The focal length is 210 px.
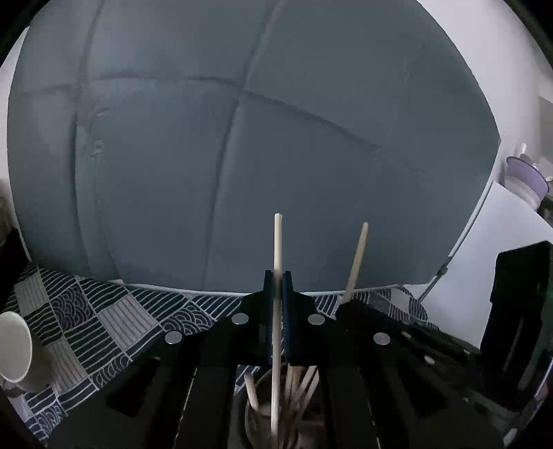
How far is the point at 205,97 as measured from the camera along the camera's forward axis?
0.184 meters

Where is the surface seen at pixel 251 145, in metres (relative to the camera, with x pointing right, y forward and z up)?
(-0.027, 0.228, 0.090)

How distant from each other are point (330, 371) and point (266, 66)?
25.0cm

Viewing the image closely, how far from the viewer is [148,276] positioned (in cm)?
29.6

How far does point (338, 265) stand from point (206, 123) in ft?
1.104

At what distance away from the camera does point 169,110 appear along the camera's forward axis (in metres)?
0.181

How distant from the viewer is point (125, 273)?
0.916 ft

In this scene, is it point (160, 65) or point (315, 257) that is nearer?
point (160, 65)

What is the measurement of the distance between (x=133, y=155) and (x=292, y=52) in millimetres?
210

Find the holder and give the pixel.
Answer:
(258, 414)

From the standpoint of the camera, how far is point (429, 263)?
552mm

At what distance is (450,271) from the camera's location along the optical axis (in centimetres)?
62.5

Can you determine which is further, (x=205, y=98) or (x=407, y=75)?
(x=407, y=75)

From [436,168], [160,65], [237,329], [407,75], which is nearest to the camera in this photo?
[237,329]

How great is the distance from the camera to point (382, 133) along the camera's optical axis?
0.852ft

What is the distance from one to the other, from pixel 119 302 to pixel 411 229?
582 millimetres

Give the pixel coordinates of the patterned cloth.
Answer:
(86, 321)

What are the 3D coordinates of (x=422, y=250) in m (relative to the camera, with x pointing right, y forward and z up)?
(0.406, 0.486, -0.071)

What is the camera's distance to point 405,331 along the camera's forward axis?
10.2 cm
